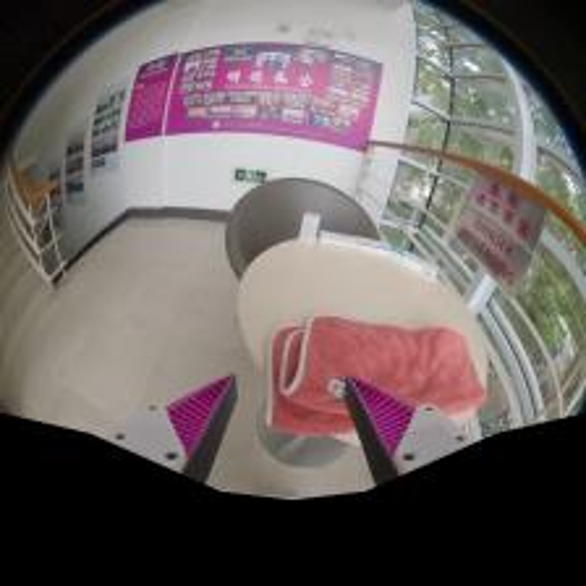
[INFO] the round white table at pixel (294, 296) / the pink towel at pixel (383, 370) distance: 0.209 m.
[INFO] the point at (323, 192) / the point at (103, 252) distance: 2.180 m.
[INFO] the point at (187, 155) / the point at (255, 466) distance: 2.760 m.
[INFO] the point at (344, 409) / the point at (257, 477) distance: 0.827 m.
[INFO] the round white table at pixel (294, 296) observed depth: 0.427 m.
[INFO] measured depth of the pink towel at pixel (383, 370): 0.297 m.
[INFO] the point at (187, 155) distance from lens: 1.988 m.
